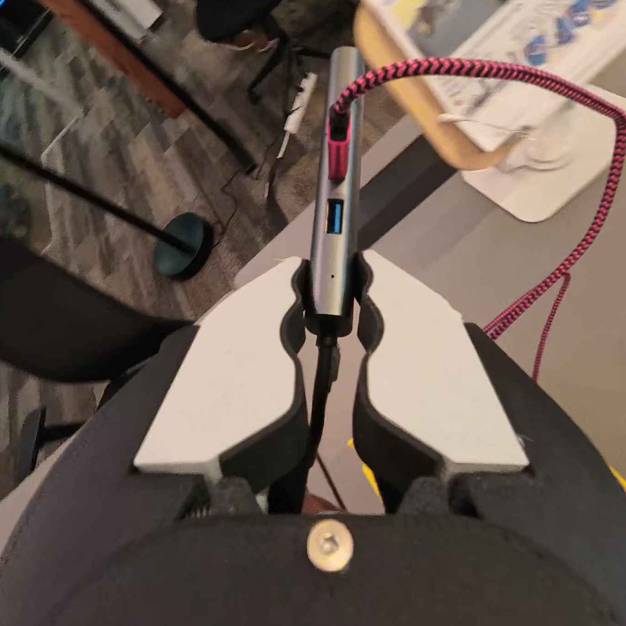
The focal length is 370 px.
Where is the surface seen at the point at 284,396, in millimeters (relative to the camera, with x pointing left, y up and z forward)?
(5, -16, 76)

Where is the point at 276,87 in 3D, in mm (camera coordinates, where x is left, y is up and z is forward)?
(207, 1313, 2060)

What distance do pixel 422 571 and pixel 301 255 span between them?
712mm

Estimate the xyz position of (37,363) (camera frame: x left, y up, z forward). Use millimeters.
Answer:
(783, -134, 1119)

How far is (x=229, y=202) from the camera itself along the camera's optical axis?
1.99m

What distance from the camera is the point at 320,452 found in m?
0.62

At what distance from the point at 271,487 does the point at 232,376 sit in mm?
109

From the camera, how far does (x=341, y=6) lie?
1.98 metres

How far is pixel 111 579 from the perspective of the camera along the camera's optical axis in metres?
0.05

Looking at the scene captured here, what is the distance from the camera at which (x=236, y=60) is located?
7.790 ft

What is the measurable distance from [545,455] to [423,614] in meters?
0.03

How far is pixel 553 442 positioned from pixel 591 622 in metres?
0.03

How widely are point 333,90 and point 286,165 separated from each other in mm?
1840

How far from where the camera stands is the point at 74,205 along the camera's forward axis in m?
2.94

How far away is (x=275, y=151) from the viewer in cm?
191.5

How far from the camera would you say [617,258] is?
1.517ft

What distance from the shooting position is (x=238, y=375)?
8.1cm

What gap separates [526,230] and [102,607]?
616mm
